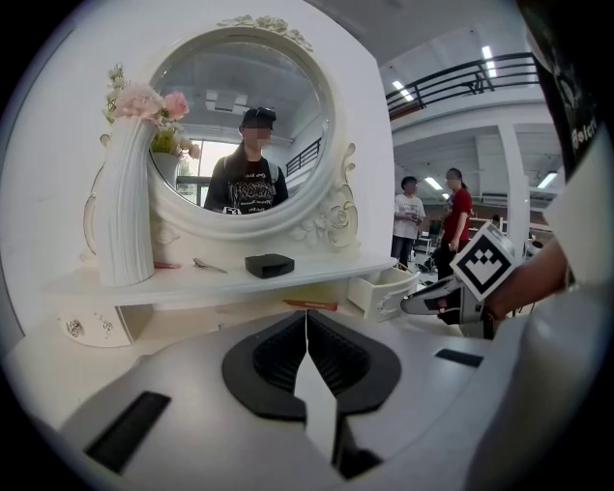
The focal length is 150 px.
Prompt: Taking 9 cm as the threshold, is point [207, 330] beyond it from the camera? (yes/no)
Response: yes

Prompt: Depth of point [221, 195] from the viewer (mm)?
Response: 263

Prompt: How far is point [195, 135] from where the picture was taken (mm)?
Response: 220

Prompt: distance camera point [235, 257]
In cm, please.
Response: 27.4

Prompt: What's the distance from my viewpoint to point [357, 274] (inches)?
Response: 10.4

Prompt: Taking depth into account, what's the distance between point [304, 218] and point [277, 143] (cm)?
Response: 19.8

